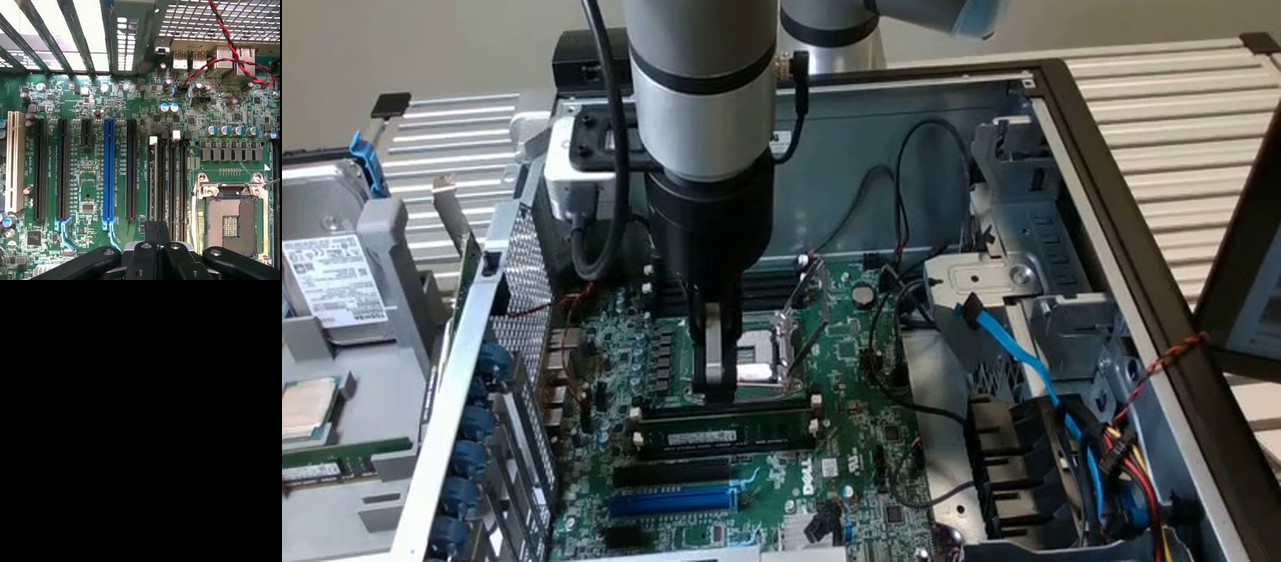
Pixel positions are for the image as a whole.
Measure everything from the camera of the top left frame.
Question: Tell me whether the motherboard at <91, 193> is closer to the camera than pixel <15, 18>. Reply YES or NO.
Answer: NO

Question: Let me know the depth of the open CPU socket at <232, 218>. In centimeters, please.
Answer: 22.1 cm

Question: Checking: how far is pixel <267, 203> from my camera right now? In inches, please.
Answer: 8.9 in

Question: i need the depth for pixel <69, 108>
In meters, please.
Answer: 0.214 m

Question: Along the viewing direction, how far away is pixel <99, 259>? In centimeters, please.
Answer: 8.5 cm

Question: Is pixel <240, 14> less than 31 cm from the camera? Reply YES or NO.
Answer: YES

